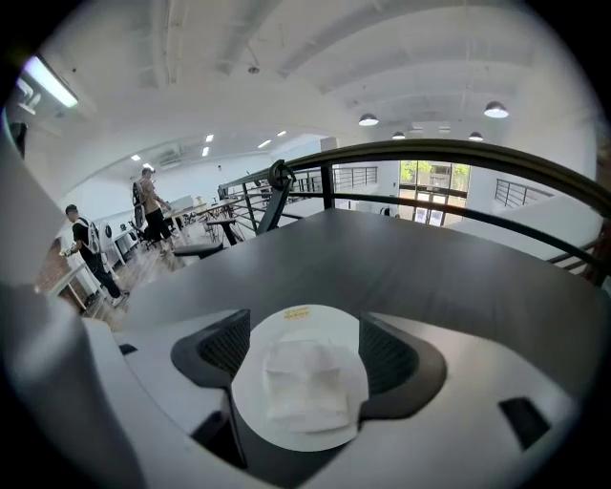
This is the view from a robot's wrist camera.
1. Who's closer to the camera, the spot at (280,265) or the spot at (306,297)?
It's the spot at (306,297).
2. Who's closer to the camera, the spot at (275,225) or the spot at (275,289)?
It's the spot at (275,289).
3. Who's closer to the camera, the spot at (242,291) or the spot at (324,118)?
It's the spot at (242,291).
